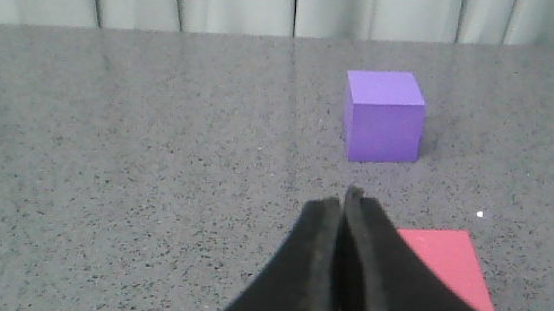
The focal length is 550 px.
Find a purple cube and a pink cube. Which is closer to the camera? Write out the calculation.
Purple cube: at (386, 103), depth: about 45.6 cm
Pink cube: at (446, 251), depth: about 31.4 cm
Compare the depths: 31.4 < 45.6
Closer to the camera: pink cube
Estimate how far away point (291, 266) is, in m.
0.088
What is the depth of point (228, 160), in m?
0.474
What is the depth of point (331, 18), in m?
0.709
